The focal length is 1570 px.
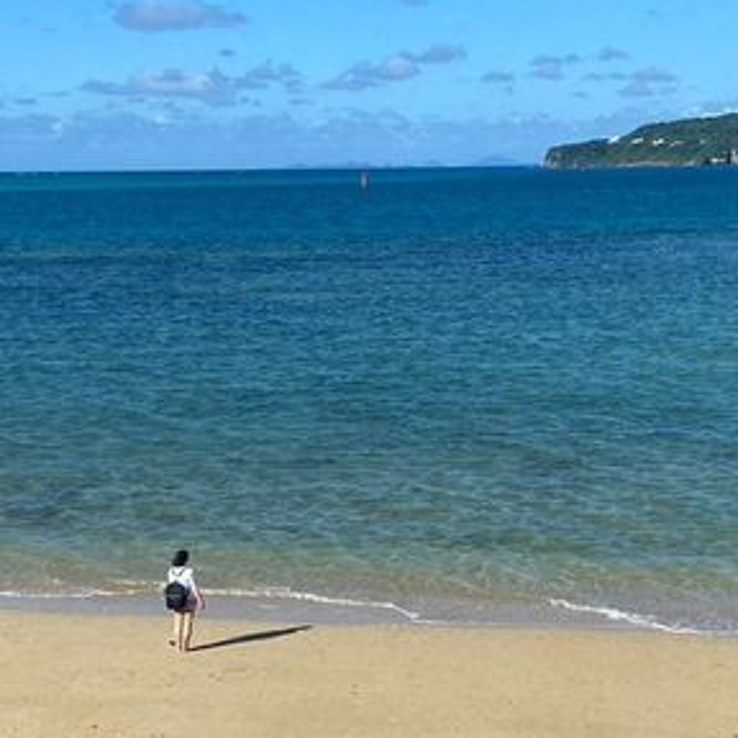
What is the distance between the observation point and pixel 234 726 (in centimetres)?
1520

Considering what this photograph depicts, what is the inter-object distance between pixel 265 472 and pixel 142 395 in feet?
34.2

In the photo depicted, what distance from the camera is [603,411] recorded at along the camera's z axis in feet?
113

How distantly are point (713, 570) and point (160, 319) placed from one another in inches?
1471

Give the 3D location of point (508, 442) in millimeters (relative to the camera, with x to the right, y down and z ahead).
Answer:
(2738, 1435, 30664)

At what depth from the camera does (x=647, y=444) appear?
1183 inches

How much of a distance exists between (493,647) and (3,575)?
25.5 feet

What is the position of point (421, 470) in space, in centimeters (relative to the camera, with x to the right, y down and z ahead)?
(94, 181, 2795)

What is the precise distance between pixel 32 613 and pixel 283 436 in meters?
12.4

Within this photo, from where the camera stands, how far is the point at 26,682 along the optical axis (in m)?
16.7

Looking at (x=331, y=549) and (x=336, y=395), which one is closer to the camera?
(x=331, y=549)

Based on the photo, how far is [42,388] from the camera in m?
39.6

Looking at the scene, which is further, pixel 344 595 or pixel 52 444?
pixel 52 444

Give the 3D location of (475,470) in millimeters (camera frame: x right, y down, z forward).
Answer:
(1889, 1801, 27788)

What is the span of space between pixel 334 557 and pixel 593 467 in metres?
7.06

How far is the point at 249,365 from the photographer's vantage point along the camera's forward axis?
141ft

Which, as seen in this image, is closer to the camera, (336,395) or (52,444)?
(52,444)

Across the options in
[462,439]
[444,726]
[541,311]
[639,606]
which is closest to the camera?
[444,726]

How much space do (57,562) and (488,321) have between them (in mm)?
33134

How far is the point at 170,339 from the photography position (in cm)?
4962

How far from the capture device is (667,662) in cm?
1692

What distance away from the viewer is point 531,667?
16.8m

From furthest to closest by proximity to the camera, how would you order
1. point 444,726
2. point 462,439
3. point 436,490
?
point 462,439 > point 436,490 > point 444,726
